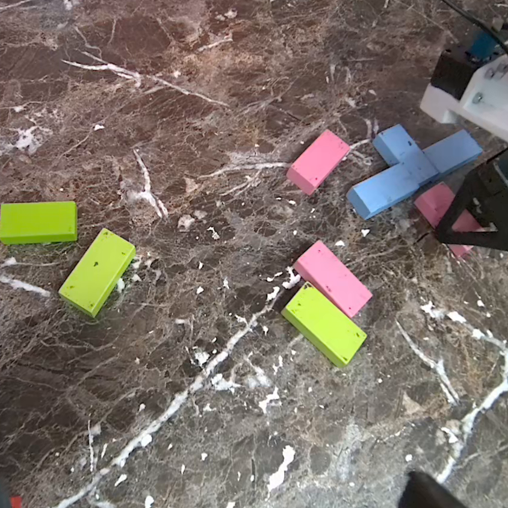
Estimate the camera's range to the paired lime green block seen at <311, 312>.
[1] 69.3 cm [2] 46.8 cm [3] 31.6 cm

[3] 31.6 cm

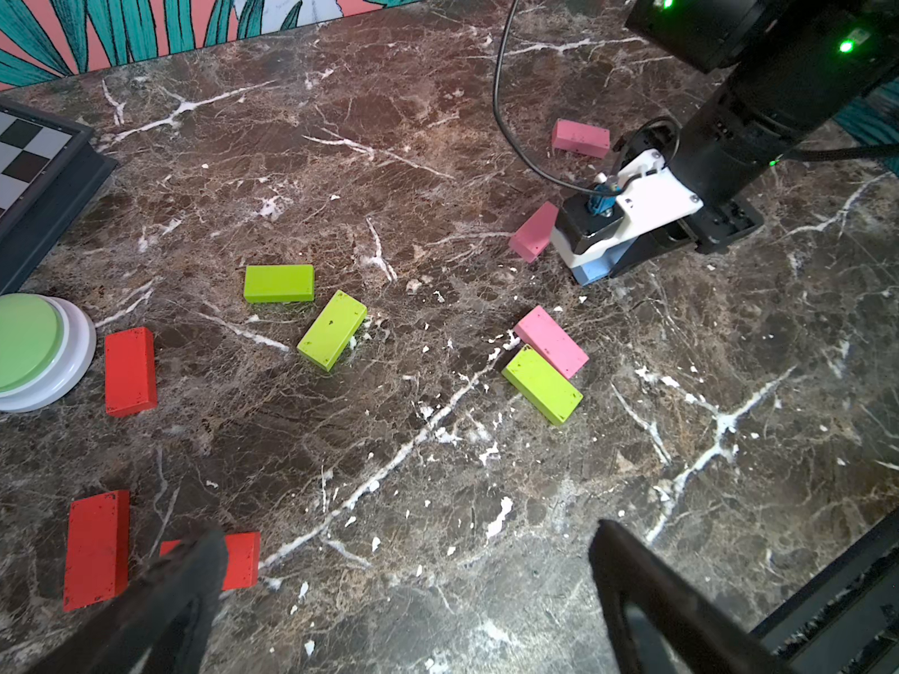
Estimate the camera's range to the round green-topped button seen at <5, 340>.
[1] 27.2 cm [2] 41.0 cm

[1] 27.2 cm

